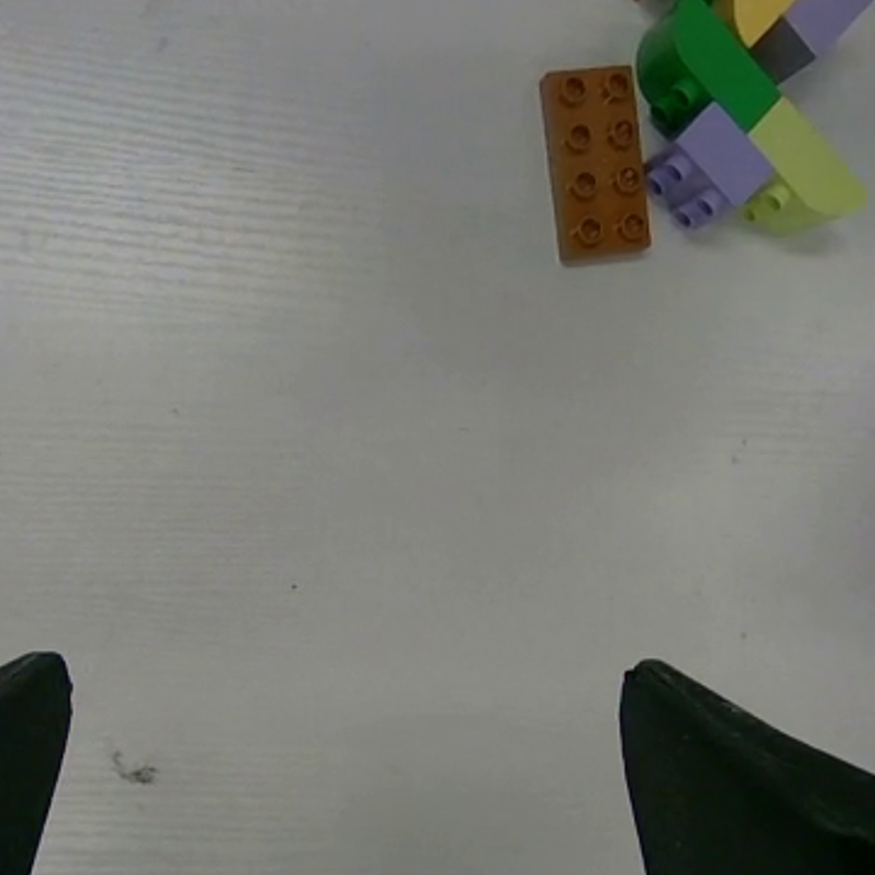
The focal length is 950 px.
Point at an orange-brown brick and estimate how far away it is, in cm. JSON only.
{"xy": [589, 105], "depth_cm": 32.8}
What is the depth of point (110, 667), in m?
0.334
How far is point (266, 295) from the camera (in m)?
0.328
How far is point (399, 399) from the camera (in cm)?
33.8
